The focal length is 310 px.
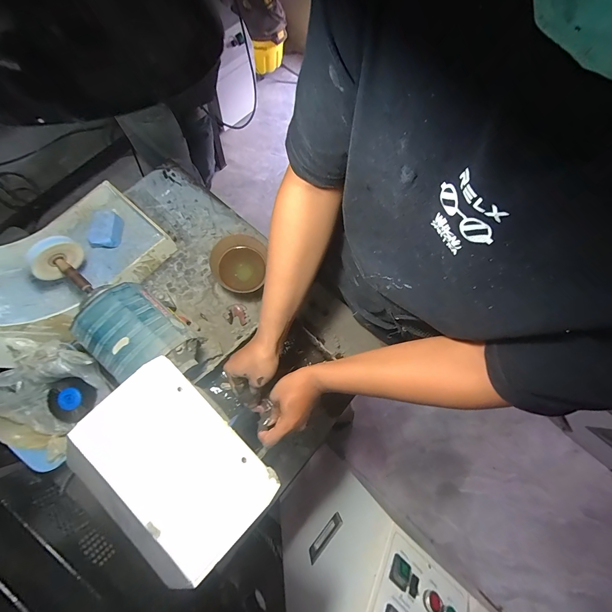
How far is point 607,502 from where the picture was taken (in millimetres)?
1275

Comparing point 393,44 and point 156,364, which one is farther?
point 156,364

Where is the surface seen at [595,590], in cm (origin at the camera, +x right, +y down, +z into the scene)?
(115.0, 112.8, 121.3)

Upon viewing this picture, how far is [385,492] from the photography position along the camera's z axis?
4.100 feet

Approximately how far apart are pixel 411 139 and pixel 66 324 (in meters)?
0.642

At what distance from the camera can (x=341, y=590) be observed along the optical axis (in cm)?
52.9

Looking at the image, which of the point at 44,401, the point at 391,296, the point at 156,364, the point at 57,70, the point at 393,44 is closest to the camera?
the point at 57,70

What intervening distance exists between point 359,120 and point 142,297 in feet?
1.371

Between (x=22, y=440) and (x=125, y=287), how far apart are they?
348 mm

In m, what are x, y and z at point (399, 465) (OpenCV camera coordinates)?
(0.396, 0.676, 1.295)

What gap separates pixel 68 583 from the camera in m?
0.468

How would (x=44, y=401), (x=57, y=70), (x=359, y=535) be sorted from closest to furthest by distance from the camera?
1. (x=57, y=70)
2. (x=44, y=401)
3. (x=359, y=535)

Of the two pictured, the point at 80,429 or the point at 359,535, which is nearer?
the point at 80,429

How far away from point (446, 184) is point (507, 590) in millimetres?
1666

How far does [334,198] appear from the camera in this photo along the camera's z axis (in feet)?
1.383

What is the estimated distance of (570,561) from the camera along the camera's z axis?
1238mm

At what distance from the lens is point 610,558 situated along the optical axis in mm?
1240

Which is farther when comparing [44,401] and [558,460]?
[558,460]

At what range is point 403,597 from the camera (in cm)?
49.5

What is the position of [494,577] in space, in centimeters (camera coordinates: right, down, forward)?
(74.0, 106.7, 120.3)

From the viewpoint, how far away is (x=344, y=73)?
0.268 metres

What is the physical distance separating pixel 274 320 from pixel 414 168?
28.6cm

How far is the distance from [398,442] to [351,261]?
1129mm
